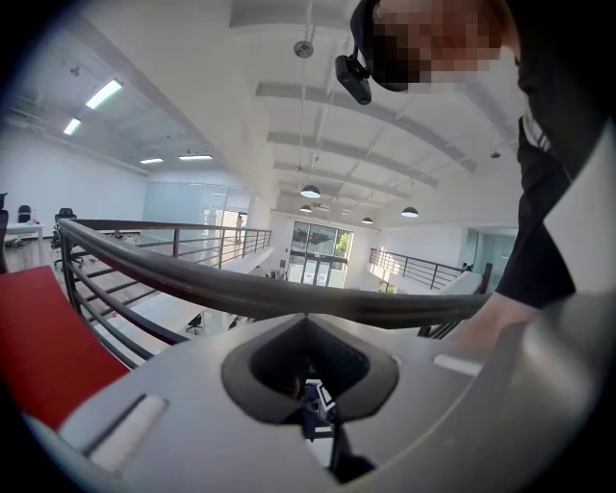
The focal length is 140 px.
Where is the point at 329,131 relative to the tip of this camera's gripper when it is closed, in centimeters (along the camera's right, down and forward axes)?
(56.0, -284.7, 287.6)

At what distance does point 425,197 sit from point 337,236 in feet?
14.540

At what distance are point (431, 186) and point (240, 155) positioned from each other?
550.6 cm

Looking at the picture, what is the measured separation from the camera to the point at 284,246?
293.96 inches

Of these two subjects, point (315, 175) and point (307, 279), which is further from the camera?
point (307, 279)

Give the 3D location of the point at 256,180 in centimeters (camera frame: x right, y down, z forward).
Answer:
(-142.1, -188.7, 385.3)

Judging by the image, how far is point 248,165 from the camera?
304.3 cm

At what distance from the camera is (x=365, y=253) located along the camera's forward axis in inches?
298.53

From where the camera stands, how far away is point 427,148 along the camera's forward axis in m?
2.493

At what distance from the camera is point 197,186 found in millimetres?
4424

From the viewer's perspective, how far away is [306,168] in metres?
4.818

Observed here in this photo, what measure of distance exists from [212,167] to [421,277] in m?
8.408

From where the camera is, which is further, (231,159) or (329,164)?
(329,164)

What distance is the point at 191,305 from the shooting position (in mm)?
1632

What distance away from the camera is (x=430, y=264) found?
3.940 metres

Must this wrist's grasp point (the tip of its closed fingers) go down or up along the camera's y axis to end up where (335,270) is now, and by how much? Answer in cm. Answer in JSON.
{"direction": "down", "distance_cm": 121.5}

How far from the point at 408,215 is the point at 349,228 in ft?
12.666

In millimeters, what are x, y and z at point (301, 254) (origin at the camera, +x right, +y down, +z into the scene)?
(-234, 434, 7547)

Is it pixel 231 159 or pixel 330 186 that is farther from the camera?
pixel 330 186

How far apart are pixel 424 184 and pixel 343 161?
2.793 m

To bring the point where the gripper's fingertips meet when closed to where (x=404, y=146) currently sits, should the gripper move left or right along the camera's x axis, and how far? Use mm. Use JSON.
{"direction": "right", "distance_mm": 2407}

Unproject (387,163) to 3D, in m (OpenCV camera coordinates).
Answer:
(2.320, -2.383, 3.534)

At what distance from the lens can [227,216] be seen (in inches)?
194.31

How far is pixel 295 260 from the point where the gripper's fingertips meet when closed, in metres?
7.490

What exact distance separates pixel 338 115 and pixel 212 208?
4.709 m

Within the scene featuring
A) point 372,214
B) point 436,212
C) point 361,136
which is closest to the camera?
point 361,136

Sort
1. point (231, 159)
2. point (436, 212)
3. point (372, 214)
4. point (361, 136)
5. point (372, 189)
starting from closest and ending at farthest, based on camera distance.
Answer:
point (231, 159) → point (361, 136) → point (436, 212) → point (372, 189) → point (372, 214)
